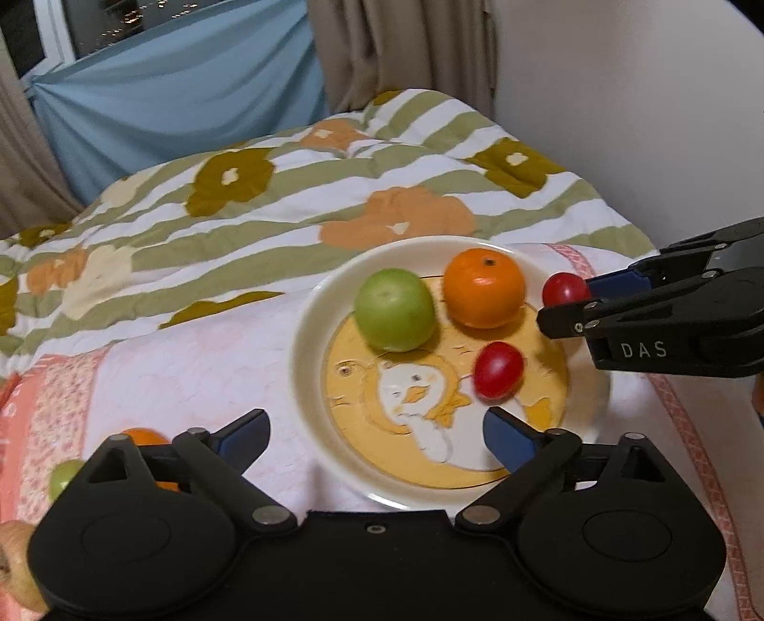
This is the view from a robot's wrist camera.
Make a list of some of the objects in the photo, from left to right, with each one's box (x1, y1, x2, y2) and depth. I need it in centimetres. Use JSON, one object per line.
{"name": "striped floral blanket", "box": [0, 89, 652, 377], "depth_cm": 66.0}
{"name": "white plate", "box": [289, 236, 610, 515], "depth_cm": 24.6}
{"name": "beige curtain", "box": [308, 0, 496, 117], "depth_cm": 82.1}
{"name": "green round fruit", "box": [354, 268, 437, 352], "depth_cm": 20.9}

